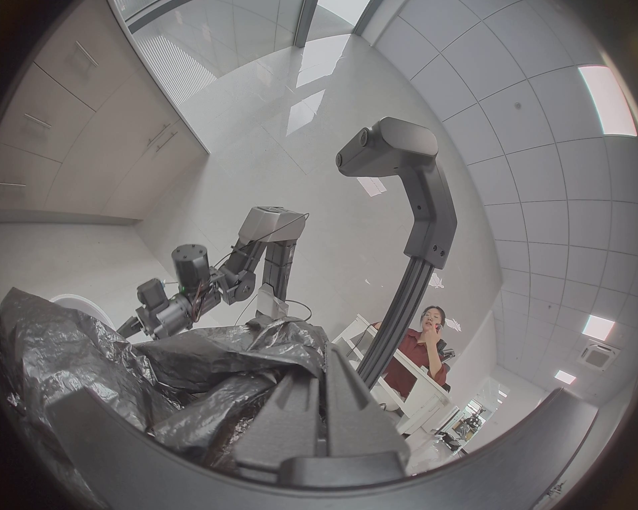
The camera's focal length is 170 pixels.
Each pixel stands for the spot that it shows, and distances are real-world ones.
<question>Let me check the distance from pixel <163, 259> to pixel <280, 203>.</question>
<answer>0.94 m.</answer>
<question>which is deeper pixel <371, 228> or pixel <280, 203></question>
<answer>Pixel <371, 228>.</answer>
<question>How far is pixel <310, 243> from me, looking through this camera?</question>
<answer>1.22 m.</answer>
<question>Looking at this photo, is pixel <332, 327> or pixel <281, 180> farther from where the picture was taken?</question>
<answer>Pixel <332, 327>.</answer>
<question>Pixel <163, 259> is how far from the camera?</question>
<answer>0.96 m.</answer>
<question>What's the spatial distance between pixel <281, 180> and pixel <297, 290>?</question>
<answer>0.78 m.</answer>
<question>What's the range from the camera to pixel <297, 290>?</question>
<answer>1.23 m.</answer>
